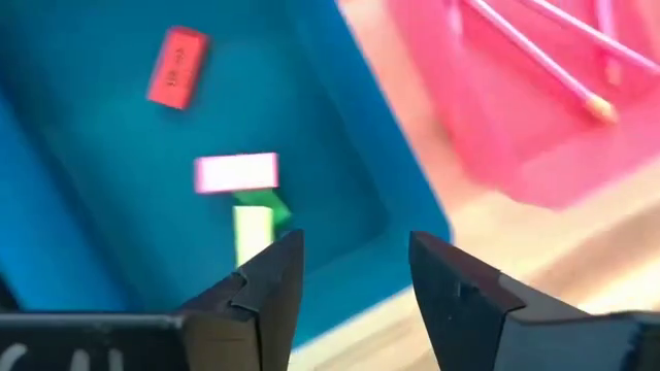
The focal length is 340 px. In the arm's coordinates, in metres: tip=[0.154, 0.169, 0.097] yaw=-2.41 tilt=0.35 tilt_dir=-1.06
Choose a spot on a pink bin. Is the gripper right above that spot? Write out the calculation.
Pink bin: pixel (537, 148)
Where the gripper would land: (335, 217)
Error right in the picture ~ 0.143 m
Error up in the picture ~ 0.045 m
Picture right, in the arm's axes = (cos(yaw), sin(yaw)) = (cos(-2.41), sin(-2.41)) = (-0.744, -0.668)
Picture up, in the arm's axes = (-sin(yaw), cos(yaw)) = (0.668, -0.744)
Move = error right * picture right + error up * picture up = 0.143 * (-0.744, -0.668) + 0.045 * (0.668, -0.744) = (-0.076, -0.129) m
Goal = tip + move = (0.154, 0.169) + (-0.076, -0.129) = (0.078, 0.040) m
Length of the move = sqrt((-0.076)**2 + (-0.129)**2) = 0.150 m
Lined up (within 0.02 m)? 0.150 >= 0.02, so no
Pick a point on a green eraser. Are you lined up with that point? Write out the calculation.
Green eraser: pixel (262, 197)
Where the gripper would land: (335, 217)
Error right in the picture ~ -0.046 m
Error up in the picture ~ 0.013 m
Picture right, in the arm's axes = (cos(yaw), sin(yaw)) = (cos(-2.41), sin(-2.41)) = (-0.744, -0.668)
Picture up, in the arm's axes = (-sin(yaw), cos(yaw)) = (0.668, -0.744)
Move = error right * picture right + error up * picture up = -0.046 * (-0.744, -0.668) + 0.013 * (0.668, -0.744) = (0.043, 0.021) m
Goal = tip + move = (0.154, 0.169) + (0.043, 0.021) = (0.197, 0.190) m
Length of the move = sqrt(0.043**2 + 0.021**2) = 0.048 m
Lined up (within 0.02 m)? 0.048 >= 0.02, so no
